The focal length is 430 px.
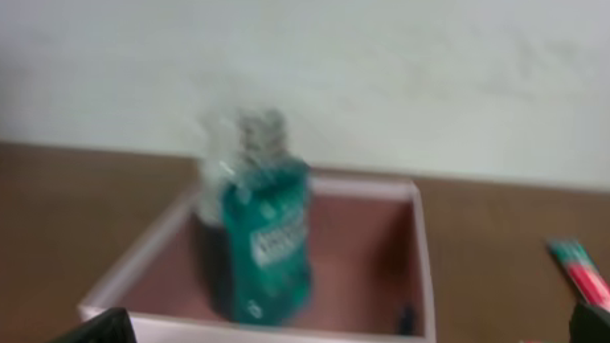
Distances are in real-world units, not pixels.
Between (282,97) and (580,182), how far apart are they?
0.44m

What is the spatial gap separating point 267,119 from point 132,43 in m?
0.45

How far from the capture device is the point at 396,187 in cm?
38.2

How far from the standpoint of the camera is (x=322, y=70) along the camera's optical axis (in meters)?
0.60

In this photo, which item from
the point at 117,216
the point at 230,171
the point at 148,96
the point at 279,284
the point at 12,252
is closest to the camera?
the point at 230,171

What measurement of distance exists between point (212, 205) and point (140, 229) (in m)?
0.22

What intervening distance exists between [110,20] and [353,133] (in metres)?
0.38

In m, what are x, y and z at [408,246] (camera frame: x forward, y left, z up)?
(0.390, -0.096, -0.070)

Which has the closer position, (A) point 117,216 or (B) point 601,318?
(B) point 601,318

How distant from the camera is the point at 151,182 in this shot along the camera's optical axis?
24.01 inches

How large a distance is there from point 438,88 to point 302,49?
7.59 inches

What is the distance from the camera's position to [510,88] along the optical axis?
550 millimetres

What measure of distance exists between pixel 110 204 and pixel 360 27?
388mm

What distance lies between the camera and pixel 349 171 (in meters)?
0.65

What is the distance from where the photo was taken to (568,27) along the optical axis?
0.51 meters

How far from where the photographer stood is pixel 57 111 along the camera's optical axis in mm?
716

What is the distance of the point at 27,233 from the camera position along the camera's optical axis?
49.1cm

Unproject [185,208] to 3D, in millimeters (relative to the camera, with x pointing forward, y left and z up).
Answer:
(361, 97, -30)

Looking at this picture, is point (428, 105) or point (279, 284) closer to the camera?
point (279, 284)

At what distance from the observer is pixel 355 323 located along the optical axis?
354 millimetres

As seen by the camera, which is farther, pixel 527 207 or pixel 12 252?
pixel 527 207

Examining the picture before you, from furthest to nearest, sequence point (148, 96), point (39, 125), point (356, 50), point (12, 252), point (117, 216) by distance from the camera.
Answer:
point (39, 125) > point (148, 96) > point (356, 50) > point (117, 216) > point (12, 252)

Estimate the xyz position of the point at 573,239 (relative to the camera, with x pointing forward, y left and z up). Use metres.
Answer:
(0.460, -0.305, -0.077)
